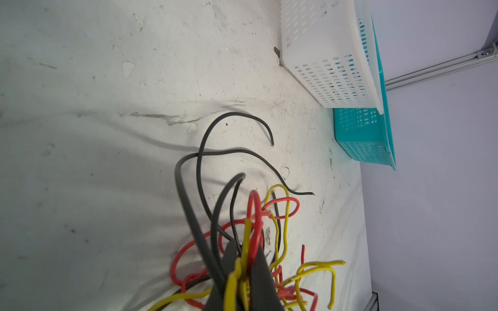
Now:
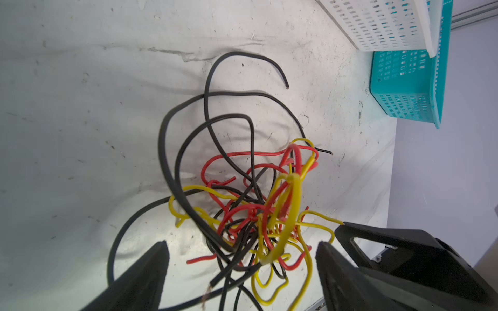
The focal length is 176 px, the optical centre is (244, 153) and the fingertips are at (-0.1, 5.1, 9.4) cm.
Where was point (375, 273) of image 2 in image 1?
out of view
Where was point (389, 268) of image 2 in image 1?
out of view
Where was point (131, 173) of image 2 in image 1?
[94, 261]
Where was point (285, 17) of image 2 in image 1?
[262, 82]
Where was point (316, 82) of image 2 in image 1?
[292, 135]
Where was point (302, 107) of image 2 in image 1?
[283, 159]
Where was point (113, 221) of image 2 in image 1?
out of view
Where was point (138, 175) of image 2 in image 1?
[104, 262]
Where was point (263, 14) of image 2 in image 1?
[243, 80]
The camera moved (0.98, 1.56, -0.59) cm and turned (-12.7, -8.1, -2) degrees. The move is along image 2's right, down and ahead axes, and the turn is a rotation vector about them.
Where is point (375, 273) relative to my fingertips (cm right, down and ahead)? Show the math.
In image 1: out of view, so can't triangulate
Depth ≈ 11.4 cm
Right of the camera ≈ 8.5 cm
Down from the camera ≈ 7.3 cm
From the fingertips = (right, down, depth) - fingertips = (8.5, 7.3, 11.4) - (-0.1, 5.1, 9.4) = (8.6, 2.2, 2.0) cm
Between the fingers? no
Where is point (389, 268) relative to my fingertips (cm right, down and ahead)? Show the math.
In image 1: out of view, so can't triangulate
Depth ≈ 15.7 cm
Right of the camera ≈ 13.1 cm
Down from the camera ≈ 9.7 cm
From the fingertips = (right, down, depth) - fingertips = (13.1, 9.7, 15.7) - (-0.1, 5.1, 9.4) = (13.2, 4.6, 6.3) cm
Between the fingers? no
